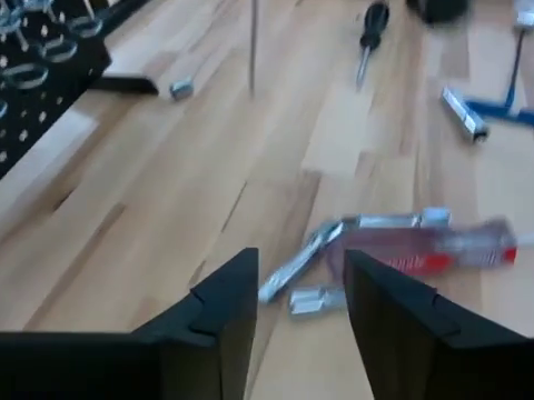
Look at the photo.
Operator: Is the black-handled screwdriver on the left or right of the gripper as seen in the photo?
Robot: Right.
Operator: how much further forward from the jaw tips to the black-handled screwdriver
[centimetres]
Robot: Roughly 33.7 cm.
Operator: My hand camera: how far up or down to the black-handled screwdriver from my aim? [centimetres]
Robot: Up 9.8 cm.
